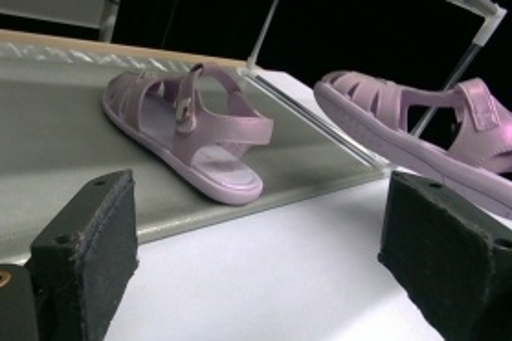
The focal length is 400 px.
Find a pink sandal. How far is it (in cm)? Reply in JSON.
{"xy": [200, 140], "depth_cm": 26.7}
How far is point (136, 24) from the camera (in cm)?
194.8
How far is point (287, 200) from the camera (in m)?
0.33
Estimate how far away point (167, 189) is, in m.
0.28
